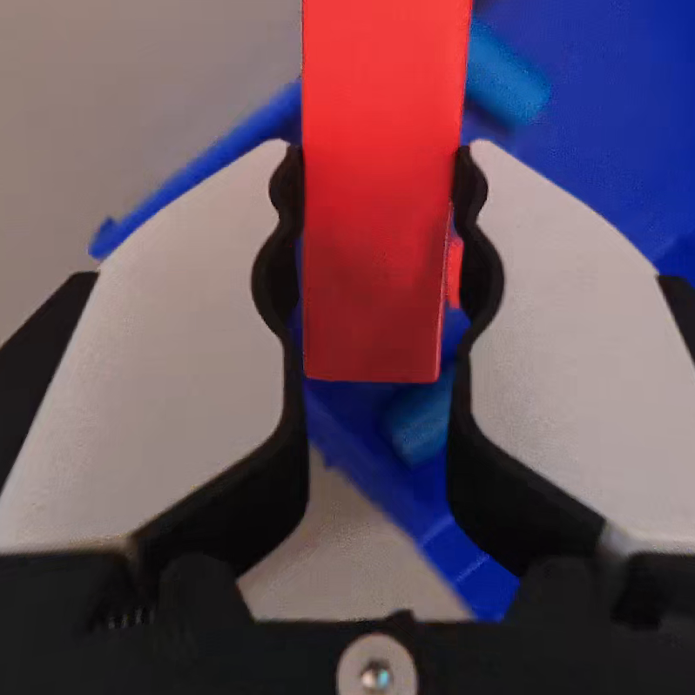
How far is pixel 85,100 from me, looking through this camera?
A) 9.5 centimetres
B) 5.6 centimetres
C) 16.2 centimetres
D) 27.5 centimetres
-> D
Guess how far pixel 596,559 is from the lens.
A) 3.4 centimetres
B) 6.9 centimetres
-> B
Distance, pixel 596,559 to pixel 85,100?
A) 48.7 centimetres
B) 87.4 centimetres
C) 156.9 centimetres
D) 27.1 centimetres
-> D
